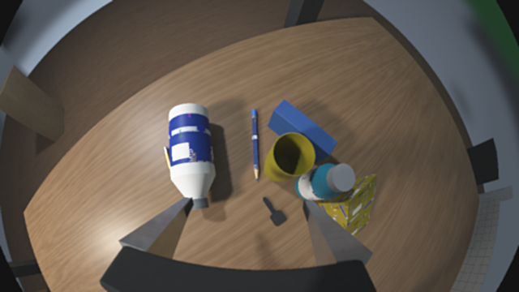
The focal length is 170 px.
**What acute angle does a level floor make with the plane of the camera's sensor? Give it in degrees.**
19 deg

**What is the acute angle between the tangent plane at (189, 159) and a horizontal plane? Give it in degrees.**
8 deg

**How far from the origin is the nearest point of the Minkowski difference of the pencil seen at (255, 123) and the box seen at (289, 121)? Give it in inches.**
0.7 in

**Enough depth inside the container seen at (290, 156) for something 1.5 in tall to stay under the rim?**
yes

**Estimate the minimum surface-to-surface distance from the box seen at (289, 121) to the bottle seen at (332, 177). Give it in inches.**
0.6 in

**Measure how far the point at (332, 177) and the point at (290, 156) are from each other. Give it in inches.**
3.7 in

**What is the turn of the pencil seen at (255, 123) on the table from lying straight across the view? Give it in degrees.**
87 deg

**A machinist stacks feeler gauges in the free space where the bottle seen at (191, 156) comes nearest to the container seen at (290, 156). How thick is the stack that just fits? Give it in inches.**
2.7 in

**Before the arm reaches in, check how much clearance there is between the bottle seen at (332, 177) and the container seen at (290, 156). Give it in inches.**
0.4 in

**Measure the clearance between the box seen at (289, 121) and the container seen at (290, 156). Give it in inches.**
0.8 in

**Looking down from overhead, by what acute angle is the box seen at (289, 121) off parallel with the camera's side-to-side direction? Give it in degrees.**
39 deg

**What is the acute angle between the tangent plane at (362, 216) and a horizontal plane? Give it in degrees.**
40 deg

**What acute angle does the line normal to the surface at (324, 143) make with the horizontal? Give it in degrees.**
89 deg

